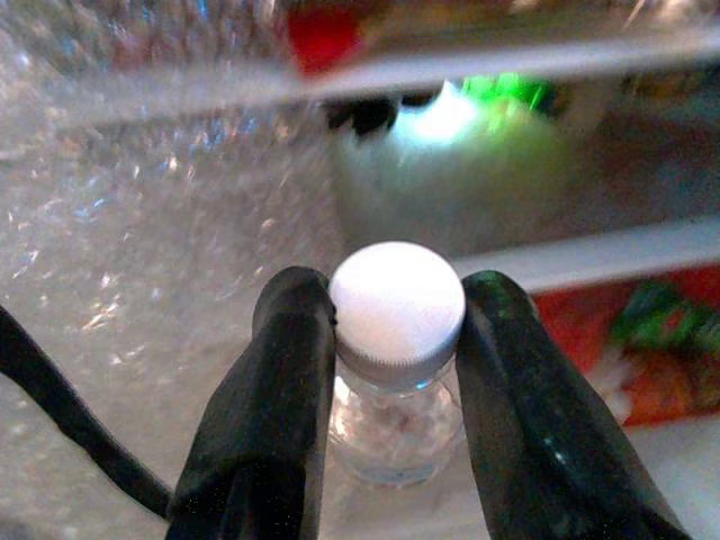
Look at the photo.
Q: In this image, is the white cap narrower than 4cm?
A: yes
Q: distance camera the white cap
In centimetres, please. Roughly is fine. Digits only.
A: 9
